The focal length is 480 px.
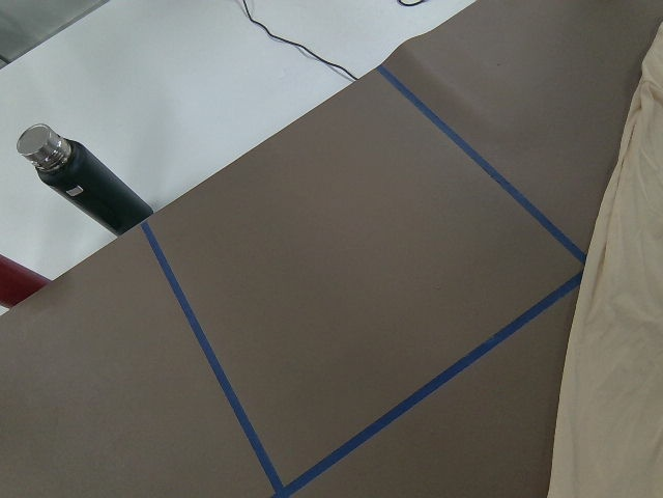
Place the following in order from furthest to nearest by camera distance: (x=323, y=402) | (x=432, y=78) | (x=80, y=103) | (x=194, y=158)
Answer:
(x=80, y=103) > (x=194, y=158) > (x=432, y=78) > (x=323, y=402)

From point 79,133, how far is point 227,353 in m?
0.618

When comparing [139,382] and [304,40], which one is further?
[304,40]

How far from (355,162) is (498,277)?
0.773ft

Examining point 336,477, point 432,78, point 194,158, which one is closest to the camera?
point 336,477

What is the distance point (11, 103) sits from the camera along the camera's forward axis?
1004 millimetres

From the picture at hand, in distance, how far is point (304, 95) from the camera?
33.14 inches

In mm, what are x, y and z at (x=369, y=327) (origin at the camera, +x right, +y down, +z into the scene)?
(42, 84, 539)

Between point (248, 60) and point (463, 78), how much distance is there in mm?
439

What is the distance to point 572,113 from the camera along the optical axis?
599mm

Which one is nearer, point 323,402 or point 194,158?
point 323,402

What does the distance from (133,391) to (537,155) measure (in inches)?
22.00

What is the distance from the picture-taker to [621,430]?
1.463 ft

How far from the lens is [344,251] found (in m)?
0.585

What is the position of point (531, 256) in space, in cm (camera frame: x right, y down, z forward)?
(22.1, 0.5, 53.4)

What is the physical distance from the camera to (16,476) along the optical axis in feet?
1.808

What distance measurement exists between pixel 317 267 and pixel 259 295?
0.078 metres

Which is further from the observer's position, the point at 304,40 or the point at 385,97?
the point at 304,40

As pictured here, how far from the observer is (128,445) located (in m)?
0.539

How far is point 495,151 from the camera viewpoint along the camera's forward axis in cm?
59.8

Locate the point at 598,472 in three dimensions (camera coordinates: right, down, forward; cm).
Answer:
(24.1, 20.0, 43.5)

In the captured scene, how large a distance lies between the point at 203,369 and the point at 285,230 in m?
0.195

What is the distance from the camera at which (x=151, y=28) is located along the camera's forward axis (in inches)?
39.73
